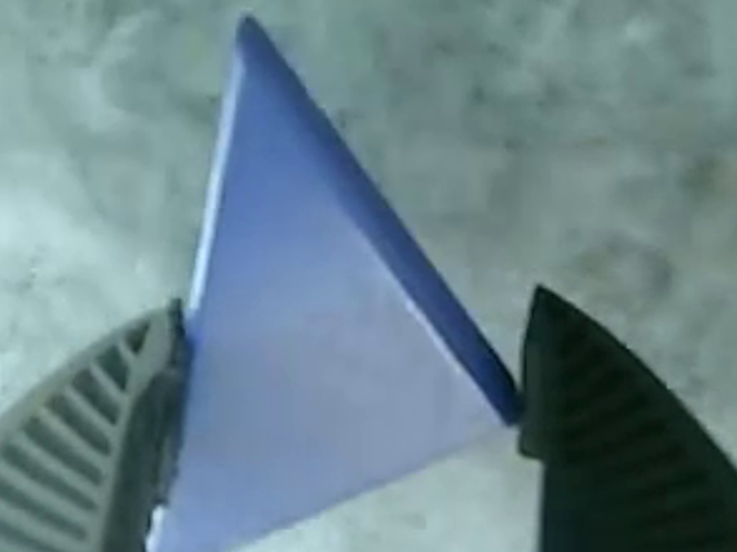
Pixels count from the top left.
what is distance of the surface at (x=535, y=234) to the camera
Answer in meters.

I'd say 0.151 m.

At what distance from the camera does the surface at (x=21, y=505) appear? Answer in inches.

I'd say 3.7 in.

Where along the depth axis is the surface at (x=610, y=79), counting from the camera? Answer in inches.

5.4 in or so.

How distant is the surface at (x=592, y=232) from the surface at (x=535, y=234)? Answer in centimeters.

It's about 0.8 cm.

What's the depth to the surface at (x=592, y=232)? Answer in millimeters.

Somewhere near 151 mm.

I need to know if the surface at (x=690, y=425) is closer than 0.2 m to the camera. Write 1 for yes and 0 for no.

1

